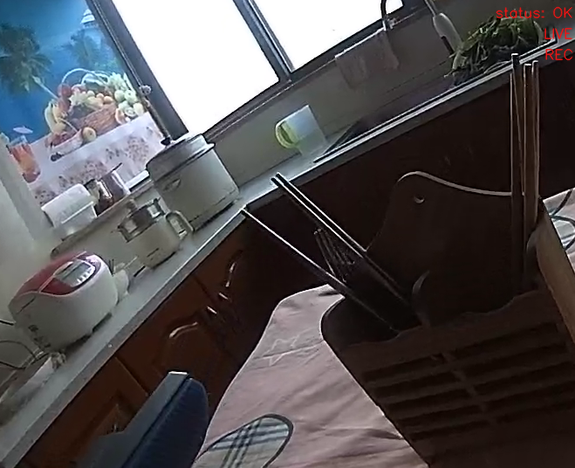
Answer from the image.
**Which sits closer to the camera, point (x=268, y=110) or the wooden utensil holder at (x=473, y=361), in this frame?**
Looks like the wooden utensil holder at (x=473, y=361).

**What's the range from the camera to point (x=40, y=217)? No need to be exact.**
It's about 1.8 m away.

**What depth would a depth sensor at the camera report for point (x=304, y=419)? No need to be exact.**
0.5 m, roughly.

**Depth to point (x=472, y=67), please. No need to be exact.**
It's roughly 1.5 m from the lens.

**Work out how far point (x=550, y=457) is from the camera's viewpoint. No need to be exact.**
0.3 m from the camera.

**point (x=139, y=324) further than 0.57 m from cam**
Yep.

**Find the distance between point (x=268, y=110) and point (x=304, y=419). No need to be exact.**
Just about 1.8 m.

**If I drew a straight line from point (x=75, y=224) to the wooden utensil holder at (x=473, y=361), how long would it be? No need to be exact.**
Best guess: 1.8 m.

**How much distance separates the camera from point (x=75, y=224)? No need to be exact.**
That's 1.9 m.

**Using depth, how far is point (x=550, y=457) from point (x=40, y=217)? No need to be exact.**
It's about 1.8 m.

